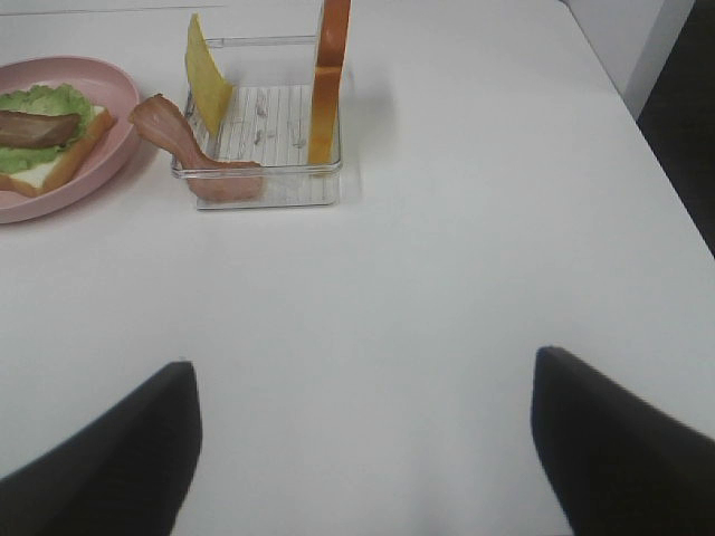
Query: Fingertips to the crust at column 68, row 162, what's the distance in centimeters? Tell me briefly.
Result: That's about 44.4 centimeters.
